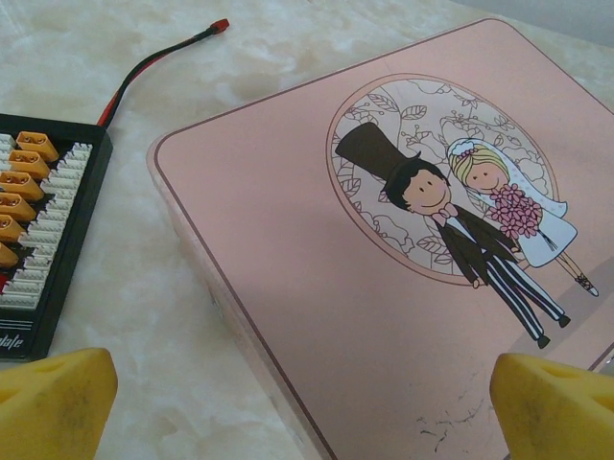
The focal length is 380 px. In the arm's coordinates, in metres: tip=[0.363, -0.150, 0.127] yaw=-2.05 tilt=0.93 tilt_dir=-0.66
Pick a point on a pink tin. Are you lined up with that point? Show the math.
Pink tin: at (289, 260)
Going straight down, the gripper lands at: (284, 380)
Error right in the image: about 0.000 m
Error up in the image: about 0.044 m
Image right, in the arm's axes = (cos(yaw), sin(yaw)) = (cos(-2.05), sin(-2.05)) = (-0.461, -0.887)
Image up, in the arm's axes = (-sin(yaw), cos(yaw)) = (0.887, -0.461)
Move = error right * image right + error up * image up = 0.000 * (-0.461, -0.887) + 0.044 * (0.887, -0.461) = (0.039, -0.020) m
Goal = tip + move = (0.363, -0.150) + (0.039, -0.020) = (0.402, -0.170) m
Distance to move = sqrt(0.039^2 + (-0.020)^2) = 0.044 m
Lined up (within 0.02 m)? 0.044 >= 0.02, so no
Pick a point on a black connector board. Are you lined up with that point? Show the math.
Black connector board: at (38, 241)
Going straight down, the gripper lands at: (284, 380)
Error right in the image: about -0.125 m
Error up in the image: about 0.072 m
Image right, in the arm's axes = (cos(yaw), sin(yaw)) = (cos(-2.05), sin(-2.05)) = (-0.461, -0.887)
Image up, in the arm's axes = (-sin(yaw), cos(yaw)) = (0.887, -0.461)
Move = error right * image right + error up * image up = -0.125 * (-0.461, -0.887) + 0.072 * (0.887, -0.461) = (0.121, 0.078) m
Goal = tip + move = (0.363, -0.150) + (0.121, 0.078) = (0.484, -0.072) m
Distance to move = sqrt(0.121^2 + 0.078^2) = 0.144 m
Lined up (within 0.02 m)? 0.144 >= 0.02, so no
